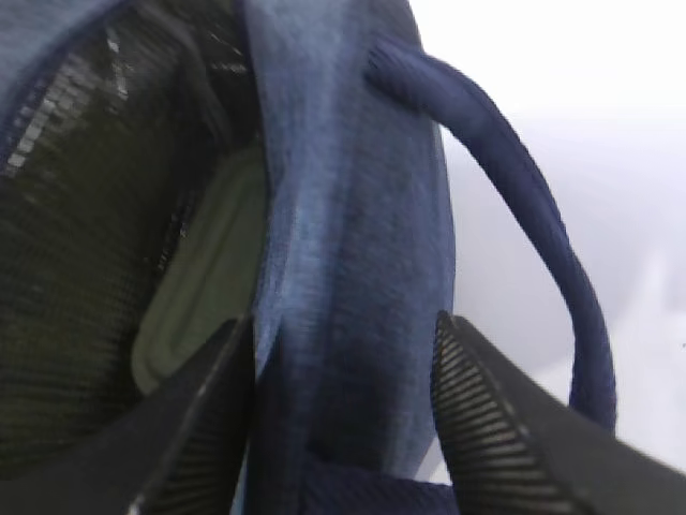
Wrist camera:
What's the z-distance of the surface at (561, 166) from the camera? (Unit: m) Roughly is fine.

Roughly 0.28 m

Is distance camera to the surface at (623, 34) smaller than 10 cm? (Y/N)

N

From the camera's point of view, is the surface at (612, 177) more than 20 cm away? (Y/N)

Y

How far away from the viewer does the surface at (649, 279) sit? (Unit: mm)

Roughly 238 mm

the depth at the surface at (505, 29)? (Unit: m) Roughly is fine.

Roughly 0.32 m

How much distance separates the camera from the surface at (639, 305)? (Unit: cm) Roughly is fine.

Roughly 24 cm

